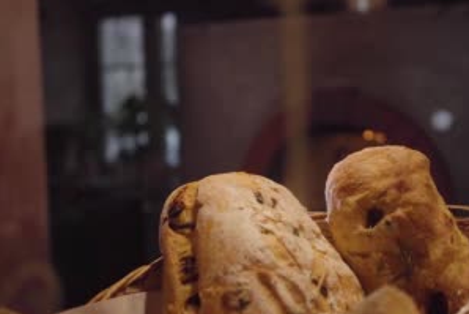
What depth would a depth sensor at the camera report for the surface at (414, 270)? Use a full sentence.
The surface at (414, 270) has a depth from the camera of 0.855 m.
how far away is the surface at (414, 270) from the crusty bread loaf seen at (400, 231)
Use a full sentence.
Measured in 3D, the distance from the crusty bread loaf seen at (400, 231) to the surface at (414, 270) is 0.031 m.
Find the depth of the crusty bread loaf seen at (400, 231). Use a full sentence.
The crusty bread loaf seen at (400, 231) has a depth from the camera of 0.864 m.
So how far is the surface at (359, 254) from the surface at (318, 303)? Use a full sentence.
The distance from the surface at (359, 254) to the surface at (318, 303) is 0.101 m.
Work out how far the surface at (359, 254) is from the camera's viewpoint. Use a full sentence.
The surface at (359, 254) has a depth from the camera of 0.869 m.
